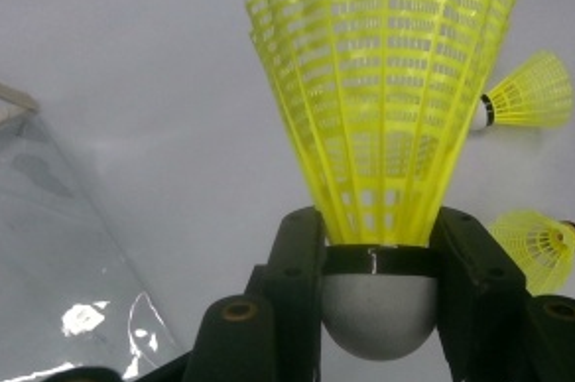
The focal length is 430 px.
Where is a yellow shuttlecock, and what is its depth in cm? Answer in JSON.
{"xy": [542, 241], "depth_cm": 33.4}
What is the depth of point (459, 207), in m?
0.337
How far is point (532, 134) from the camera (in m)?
0.377
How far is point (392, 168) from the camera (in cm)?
7.6
